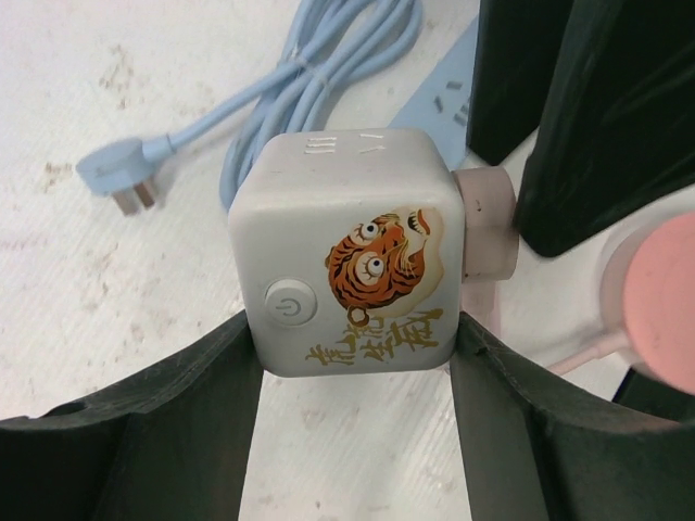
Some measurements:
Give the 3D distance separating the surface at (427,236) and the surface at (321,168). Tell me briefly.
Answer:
About 3.2cm, straight-line.
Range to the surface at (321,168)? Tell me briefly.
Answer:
The surface at (321,168) sits about 11.9cm away.
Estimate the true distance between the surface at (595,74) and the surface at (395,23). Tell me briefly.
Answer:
approx 21.2cm
